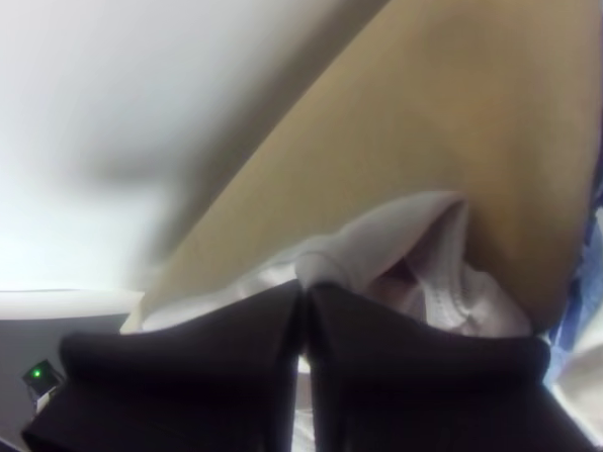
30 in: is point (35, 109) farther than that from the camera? No
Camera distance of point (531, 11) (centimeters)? 9.9
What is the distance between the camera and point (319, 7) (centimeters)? 33.9
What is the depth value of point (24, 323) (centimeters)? 130.6
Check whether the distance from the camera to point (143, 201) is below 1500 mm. Yes
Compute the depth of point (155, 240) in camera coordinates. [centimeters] 81.7
